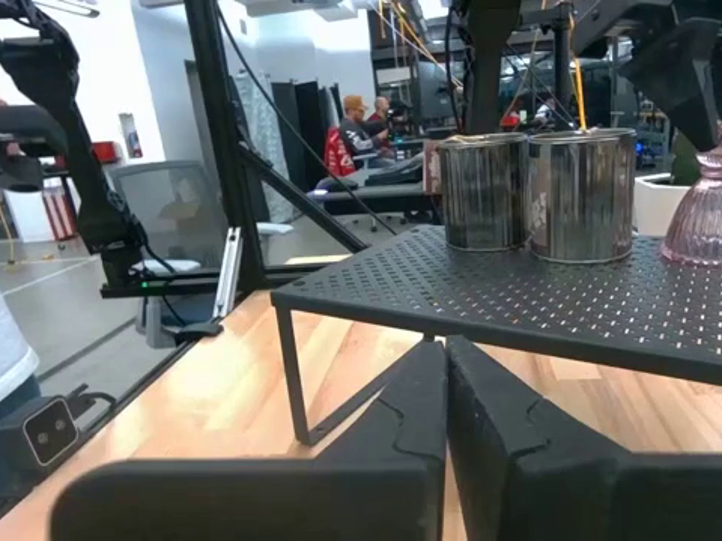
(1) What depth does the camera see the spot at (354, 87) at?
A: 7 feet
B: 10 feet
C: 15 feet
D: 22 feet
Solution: C
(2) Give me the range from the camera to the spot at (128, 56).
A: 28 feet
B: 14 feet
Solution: B
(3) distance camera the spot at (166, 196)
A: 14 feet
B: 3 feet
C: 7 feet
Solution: C
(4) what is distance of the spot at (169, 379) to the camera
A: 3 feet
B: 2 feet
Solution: B
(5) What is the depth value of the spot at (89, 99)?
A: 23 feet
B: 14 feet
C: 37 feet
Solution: B
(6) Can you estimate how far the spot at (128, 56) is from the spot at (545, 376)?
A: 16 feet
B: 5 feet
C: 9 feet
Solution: A
